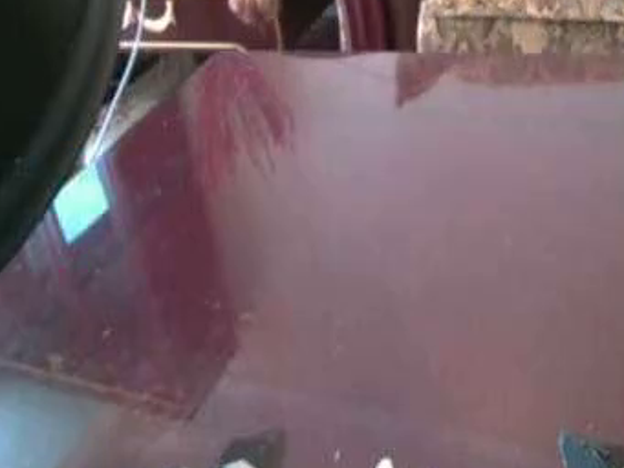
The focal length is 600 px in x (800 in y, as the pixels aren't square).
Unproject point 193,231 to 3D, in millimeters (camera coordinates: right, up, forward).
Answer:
(-78, 1, 413)

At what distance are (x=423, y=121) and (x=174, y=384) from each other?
0.254 m

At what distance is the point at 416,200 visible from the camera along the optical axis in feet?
1.287

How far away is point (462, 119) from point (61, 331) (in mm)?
301

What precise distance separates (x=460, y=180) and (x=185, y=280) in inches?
7.37

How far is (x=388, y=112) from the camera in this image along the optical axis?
490mm

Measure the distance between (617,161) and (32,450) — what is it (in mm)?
369

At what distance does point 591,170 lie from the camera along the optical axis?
1.250 feet

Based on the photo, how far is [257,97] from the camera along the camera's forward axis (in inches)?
21.68

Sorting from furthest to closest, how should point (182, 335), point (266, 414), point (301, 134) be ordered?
1. point (301, 134)
2. point (182, 335)
3. point (266, 414)

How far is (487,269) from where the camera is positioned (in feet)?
1.085

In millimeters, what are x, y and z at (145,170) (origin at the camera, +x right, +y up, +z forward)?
(-128, 37, 488)

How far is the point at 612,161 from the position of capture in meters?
0.383

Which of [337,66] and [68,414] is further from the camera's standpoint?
[337,66]

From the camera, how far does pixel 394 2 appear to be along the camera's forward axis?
1.007 meters

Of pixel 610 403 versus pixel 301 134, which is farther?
pixel 301 134

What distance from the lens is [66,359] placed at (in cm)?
34.5

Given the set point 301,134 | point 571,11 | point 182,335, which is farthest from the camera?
point 571,11

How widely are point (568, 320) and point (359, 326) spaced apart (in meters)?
0.109

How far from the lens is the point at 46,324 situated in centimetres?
37.0

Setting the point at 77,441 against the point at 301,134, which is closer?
the point at 77,441

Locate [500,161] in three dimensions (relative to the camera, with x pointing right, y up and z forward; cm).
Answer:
(13.4, 3.9, 40.8)

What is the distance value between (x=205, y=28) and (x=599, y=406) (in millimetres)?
1187
